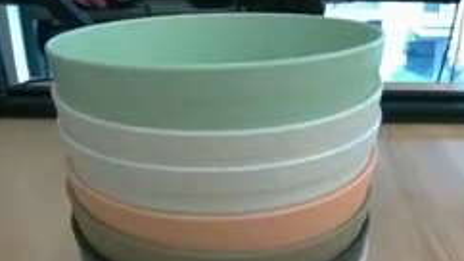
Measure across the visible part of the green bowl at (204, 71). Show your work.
True size: about 13.0 cm
Opposite edges: (52, 71), (378, 71)
Size in pixels = 378 - 52 = 326 px
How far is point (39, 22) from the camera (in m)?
0.79
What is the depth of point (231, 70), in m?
0.22
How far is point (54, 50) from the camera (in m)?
0.25
